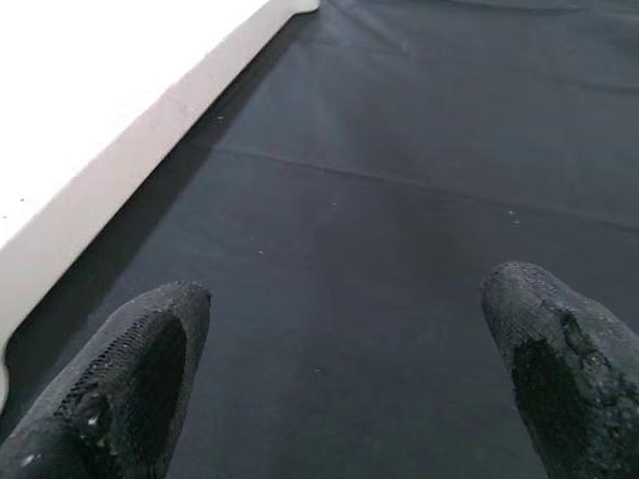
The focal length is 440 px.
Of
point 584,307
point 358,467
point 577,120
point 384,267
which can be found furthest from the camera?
point 577,120

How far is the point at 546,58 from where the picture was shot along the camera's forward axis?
390 millimetres

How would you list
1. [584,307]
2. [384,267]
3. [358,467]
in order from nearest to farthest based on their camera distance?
[584,307]
[358,467]
[384,267]

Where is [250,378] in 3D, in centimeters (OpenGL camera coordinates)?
(-2.9, -5.7, -17.7)

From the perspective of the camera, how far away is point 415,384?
17.9cm

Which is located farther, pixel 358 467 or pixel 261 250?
pixel 261 250

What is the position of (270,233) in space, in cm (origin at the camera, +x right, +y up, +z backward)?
(-2.6, 0.3, -23.3)

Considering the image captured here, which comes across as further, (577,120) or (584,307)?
(577,120)

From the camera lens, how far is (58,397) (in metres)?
0.060

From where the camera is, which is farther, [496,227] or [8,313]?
[496,227]

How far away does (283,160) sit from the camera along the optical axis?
275mm

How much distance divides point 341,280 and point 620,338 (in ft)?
0.495

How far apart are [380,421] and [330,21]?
37.1 centimetres

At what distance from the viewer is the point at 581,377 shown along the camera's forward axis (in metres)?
0.066

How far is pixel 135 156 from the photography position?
0.221 m

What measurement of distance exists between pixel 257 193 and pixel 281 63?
0.514 feet

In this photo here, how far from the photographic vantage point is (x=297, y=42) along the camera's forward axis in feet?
1.248

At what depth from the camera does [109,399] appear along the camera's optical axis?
0.060m

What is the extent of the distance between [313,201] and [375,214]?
36 mm

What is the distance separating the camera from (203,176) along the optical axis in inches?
10.19

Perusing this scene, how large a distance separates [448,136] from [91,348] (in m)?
0.282

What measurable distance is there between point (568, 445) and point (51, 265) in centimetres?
19.0

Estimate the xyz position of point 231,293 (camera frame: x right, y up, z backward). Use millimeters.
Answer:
(-42, -26, -205)
